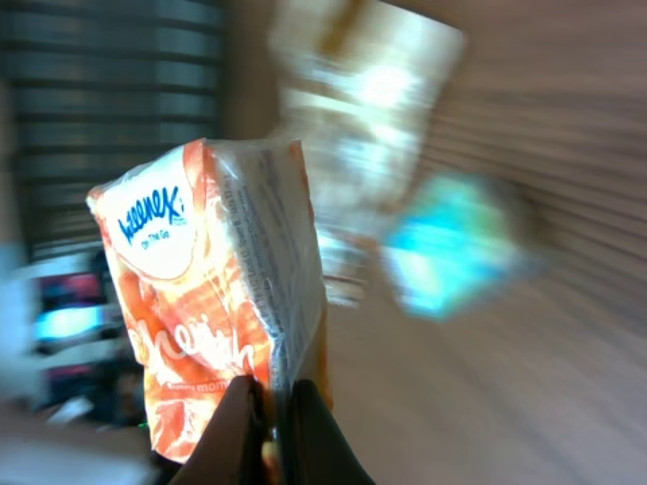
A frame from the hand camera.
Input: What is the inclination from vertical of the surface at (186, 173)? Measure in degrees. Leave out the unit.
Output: 66
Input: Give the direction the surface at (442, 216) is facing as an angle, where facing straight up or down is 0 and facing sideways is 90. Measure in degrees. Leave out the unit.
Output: 31
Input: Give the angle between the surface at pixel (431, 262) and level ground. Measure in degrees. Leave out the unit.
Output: 6
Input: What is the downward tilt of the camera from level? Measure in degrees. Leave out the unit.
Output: 31
